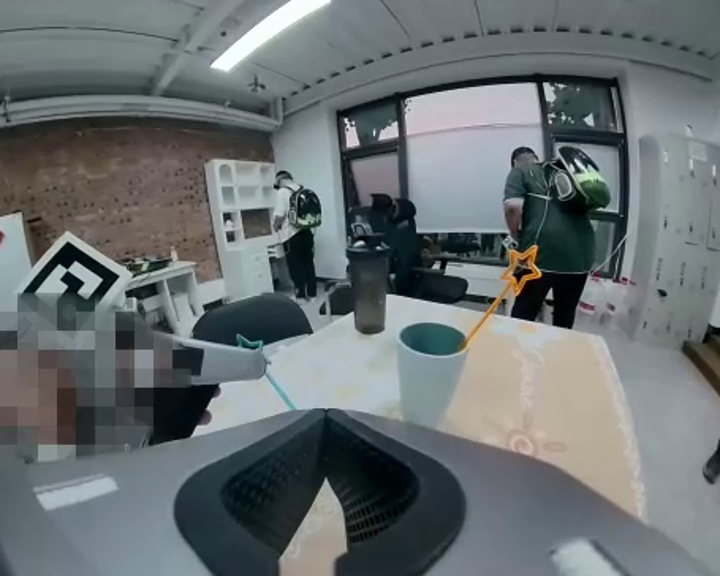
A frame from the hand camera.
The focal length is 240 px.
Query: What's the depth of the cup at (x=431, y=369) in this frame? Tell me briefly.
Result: About 0.23 m.
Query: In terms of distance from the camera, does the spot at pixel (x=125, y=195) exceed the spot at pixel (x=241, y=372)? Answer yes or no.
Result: Yes
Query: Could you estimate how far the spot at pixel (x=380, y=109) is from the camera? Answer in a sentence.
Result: It's about 2.73 m away.
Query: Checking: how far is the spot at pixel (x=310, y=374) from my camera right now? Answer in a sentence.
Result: It's about 0.39 m away.
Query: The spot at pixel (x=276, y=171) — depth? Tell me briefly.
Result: About 3.28 m from the camera.
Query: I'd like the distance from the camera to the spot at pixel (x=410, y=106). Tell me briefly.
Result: Depth: 2.57 m.
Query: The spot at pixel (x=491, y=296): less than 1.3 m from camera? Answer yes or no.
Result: No
